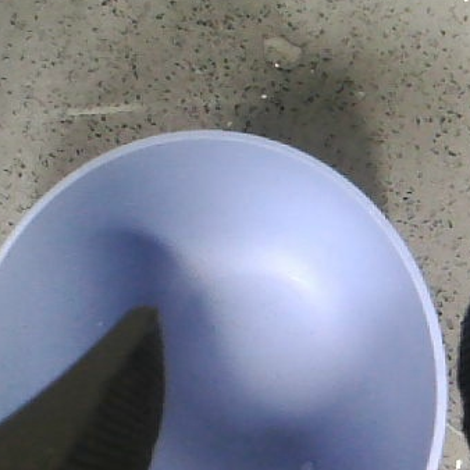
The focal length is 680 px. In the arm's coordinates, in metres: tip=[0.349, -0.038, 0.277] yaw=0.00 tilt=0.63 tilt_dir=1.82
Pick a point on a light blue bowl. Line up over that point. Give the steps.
Light blue bowl: at (305, 365)
Where the gripper would land: (380, 343)
Error right in the picture ≈ -0.032 m
Error up in the picture ≈ -0.007 m
Picture right, in the arm's axes = (cos(yaw), sin(yaw)) = (cos(0.00), sin(0.00)) = (1.000, 0.000)
Picture up, in the arm's axes = (-sin(yaw), cos(yaw)) = (0.000, 1.000)
Move = error right · picture right + error up · picture up = -0.032 · (1.000, 0.000) + (-0.007) · (0.000, 1.000) = (-0.032, -0.007) m
New position = tip + move = (0.349, -0.038) + (-0.032, -0.007) = (0.317, -0.045) m
Length of the move = √((-0.032)² + (-0.007)²) = 0.033 m
Lined up before the move (within 0.02 m)? 0.033 ≥ 0.02, so no
